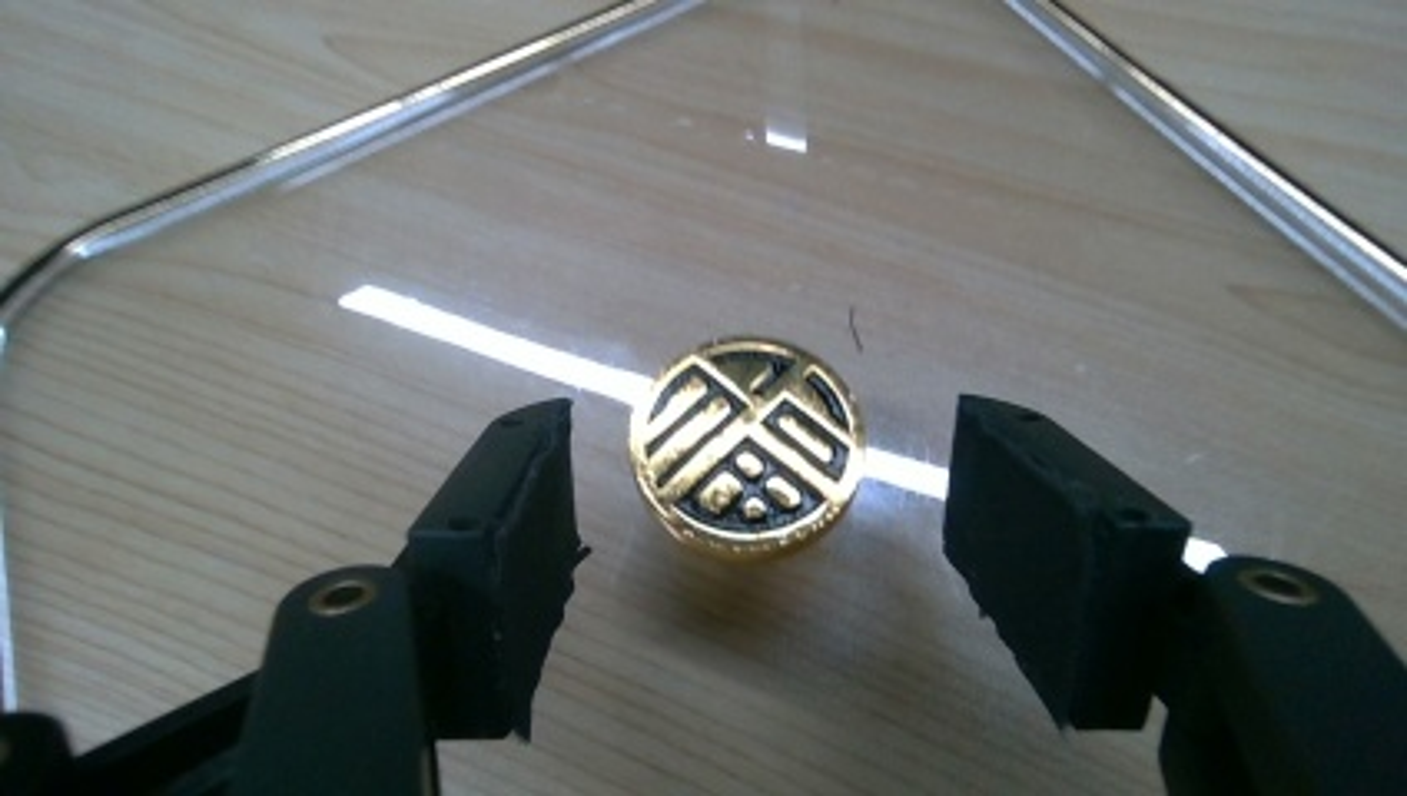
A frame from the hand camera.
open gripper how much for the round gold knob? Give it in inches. Around 1.4 inches.
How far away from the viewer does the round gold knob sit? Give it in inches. Around 4.4 inches.
